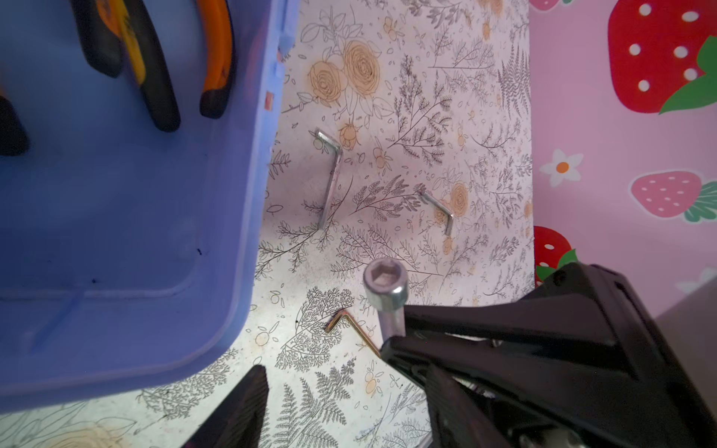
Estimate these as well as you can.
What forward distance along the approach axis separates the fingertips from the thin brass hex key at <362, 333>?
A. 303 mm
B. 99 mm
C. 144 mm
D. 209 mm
B

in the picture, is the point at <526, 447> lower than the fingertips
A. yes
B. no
A

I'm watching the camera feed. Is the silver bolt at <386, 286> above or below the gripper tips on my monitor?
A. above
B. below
A

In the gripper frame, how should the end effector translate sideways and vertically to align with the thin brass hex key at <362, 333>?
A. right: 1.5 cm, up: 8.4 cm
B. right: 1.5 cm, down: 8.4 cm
B

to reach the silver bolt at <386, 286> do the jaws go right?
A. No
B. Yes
B

